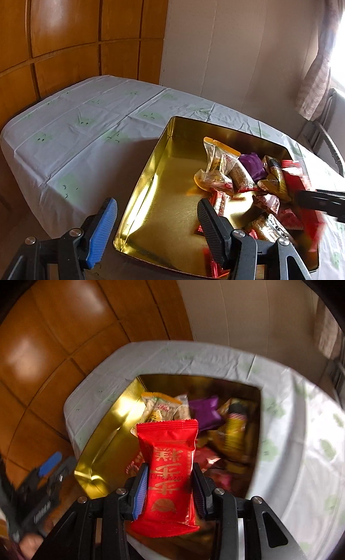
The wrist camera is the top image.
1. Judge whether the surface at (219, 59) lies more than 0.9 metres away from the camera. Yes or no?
Yes
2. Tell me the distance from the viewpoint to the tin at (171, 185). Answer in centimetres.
Close to 25.0 centimetres.
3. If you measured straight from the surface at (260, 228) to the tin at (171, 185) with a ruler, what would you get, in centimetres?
They're about 15.5 centimetres apart.
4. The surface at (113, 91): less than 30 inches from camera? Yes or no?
Yes
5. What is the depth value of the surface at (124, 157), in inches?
11.2 inches, roughly.
